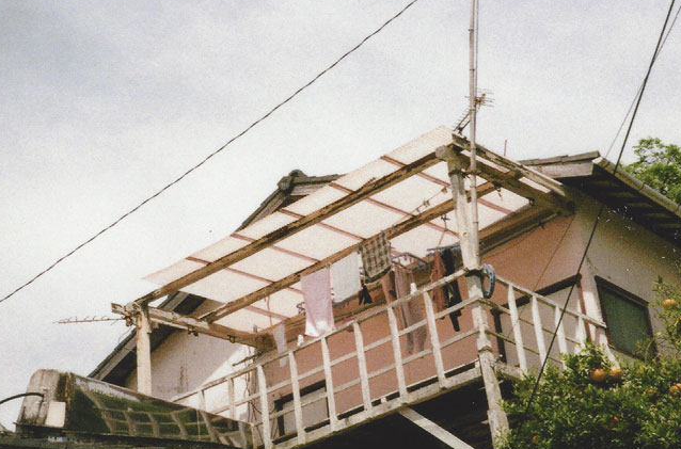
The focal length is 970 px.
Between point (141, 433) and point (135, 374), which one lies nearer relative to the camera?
point (141, 433)

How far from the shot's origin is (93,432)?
10.9 m

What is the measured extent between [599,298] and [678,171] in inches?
685

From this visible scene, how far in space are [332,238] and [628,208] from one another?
15.2ft

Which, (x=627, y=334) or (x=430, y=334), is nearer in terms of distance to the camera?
(x=430, y=334)

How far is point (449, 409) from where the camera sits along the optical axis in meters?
11.6

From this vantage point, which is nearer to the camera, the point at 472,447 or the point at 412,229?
the point at 472,447

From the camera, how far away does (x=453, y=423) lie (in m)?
11.9

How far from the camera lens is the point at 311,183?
1753cm

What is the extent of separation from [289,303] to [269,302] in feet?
1.61

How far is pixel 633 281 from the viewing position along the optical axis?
14811 millimetres

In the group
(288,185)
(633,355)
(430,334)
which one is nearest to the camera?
(430,334)

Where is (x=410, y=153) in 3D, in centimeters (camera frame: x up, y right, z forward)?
(91, 89, 1231)

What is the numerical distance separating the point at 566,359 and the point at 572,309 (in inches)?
148

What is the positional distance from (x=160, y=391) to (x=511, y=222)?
861cm

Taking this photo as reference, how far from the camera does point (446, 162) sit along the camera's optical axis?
12251 mm

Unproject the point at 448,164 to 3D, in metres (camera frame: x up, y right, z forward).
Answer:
(0.74, 1.34, 11.99)

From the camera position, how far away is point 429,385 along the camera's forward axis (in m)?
11.4

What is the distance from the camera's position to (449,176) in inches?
476

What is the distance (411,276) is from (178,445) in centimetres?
500

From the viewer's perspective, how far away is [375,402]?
11931 mm

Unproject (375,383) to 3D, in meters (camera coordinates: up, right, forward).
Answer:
(-2.44, 0.53, 15.01)

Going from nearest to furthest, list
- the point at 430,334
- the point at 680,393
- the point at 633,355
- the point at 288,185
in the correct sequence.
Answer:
the point at 680,393 < the point at 430,334 < the point at 633,355 < the point at 288,185
